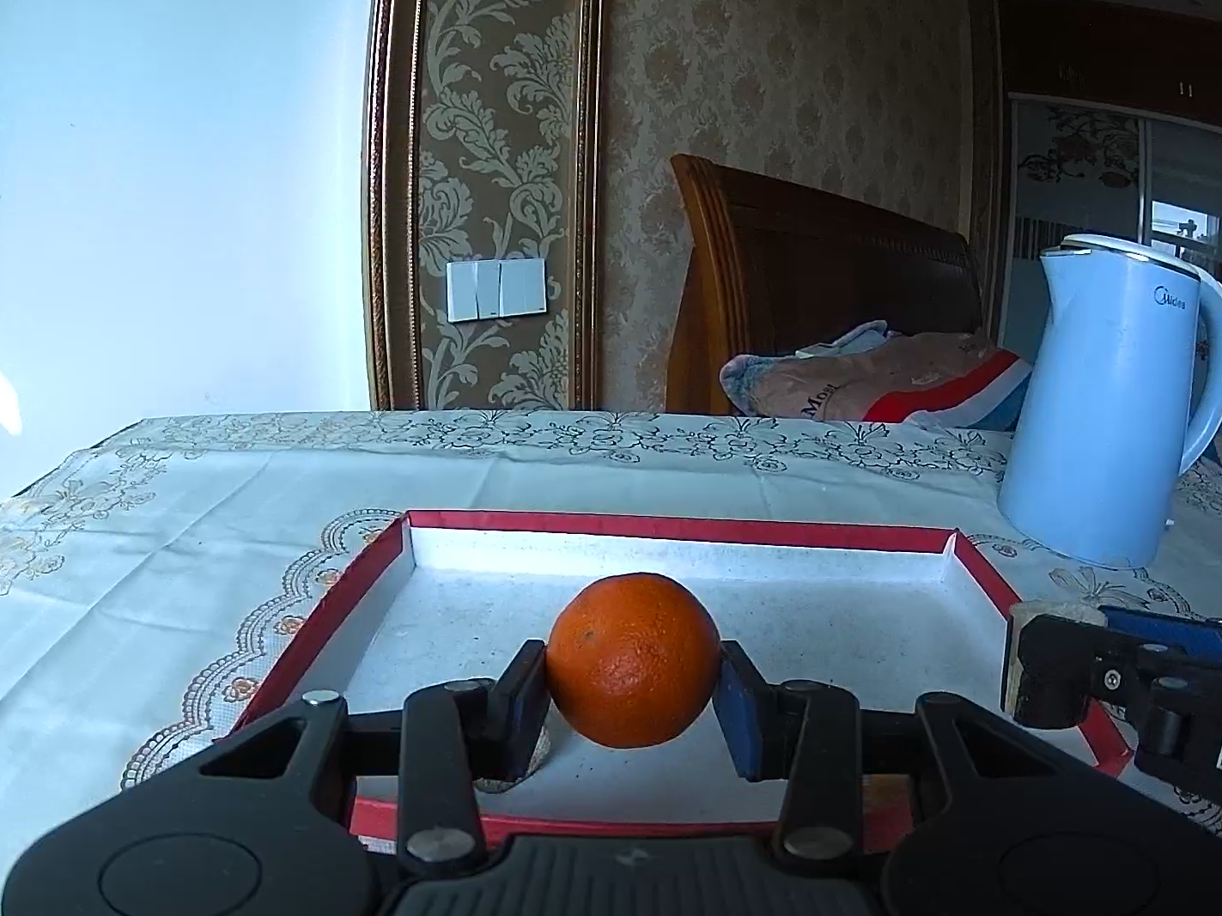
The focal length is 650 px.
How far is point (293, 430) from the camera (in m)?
0.572
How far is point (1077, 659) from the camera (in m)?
0.137
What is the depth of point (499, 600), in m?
0.324
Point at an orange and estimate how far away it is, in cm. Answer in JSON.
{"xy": [635, 644], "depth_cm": 13.0}
